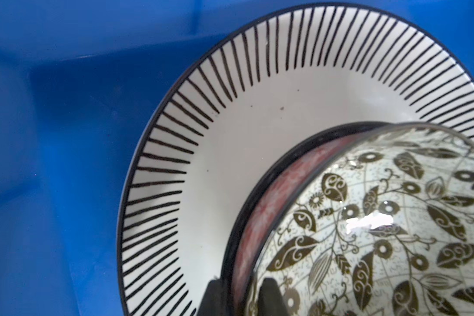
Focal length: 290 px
<question>After turning this image 90 degrees to the right, is the black-white floral bowl located at (392, 231) in the top or bottom half?</question>
<answer>Bottom.</answer>
<question>The black-white floral bowl located at (392, 231) should sit in the middle of the final image. Trimming is not allowed, only adding canvas: which side, right or left?</question>
<answer>Right.</answer>
